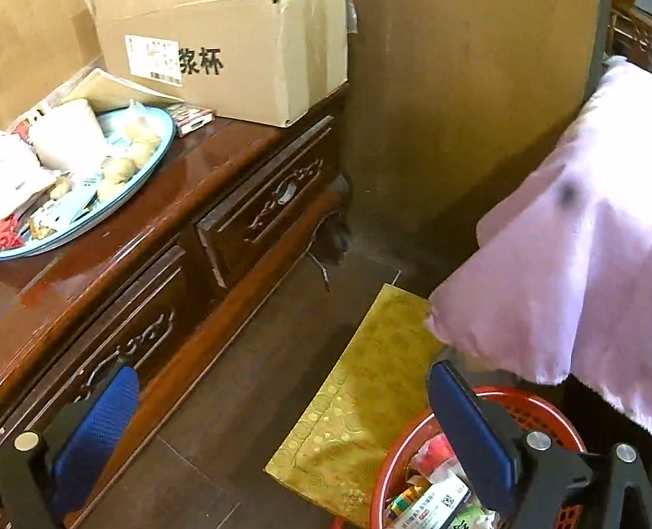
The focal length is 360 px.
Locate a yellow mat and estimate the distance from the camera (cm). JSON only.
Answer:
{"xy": [359, 405], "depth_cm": 47.0}

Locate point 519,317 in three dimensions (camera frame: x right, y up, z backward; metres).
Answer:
(0.167, -0.045, -0.276)

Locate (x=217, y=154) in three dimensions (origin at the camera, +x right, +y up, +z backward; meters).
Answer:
(-0.130, 0.134, -0.410)

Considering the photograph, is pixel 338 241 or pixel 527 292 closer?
pixel 527 292

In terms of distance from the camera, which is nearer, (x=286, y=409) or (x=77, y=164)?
(x=77, y=164)

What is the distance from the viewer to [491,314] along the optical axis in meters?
0.30

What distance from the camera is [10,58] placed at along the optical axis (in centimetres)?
36.3

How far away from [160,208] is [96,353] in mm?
170

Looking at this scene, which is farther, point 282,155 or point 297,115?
point 282,155

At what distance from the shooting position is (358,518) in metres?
0.36

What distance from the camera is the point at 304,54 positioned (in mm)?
403

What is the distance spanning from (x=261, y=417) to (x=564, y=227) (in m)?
0.57

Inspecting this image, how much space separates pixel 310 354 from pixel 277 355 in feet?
0.21

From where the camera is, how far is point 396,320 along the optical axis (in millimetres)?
556

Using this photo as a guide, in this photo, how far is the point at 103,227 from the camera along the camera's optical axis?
0.33 meters

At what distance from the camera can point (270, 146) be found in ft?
1.47

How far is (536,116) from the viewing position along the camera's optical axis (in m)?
0.47

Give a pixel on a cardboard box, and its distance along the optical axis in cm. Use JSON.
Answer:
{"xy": [236, 42], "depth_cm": 36.9}

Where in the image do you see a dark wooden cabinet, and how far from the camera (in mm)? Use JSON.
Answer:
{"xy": [143, 276], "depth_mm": 352}

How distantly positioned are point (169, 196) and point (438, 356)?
16.62 inches
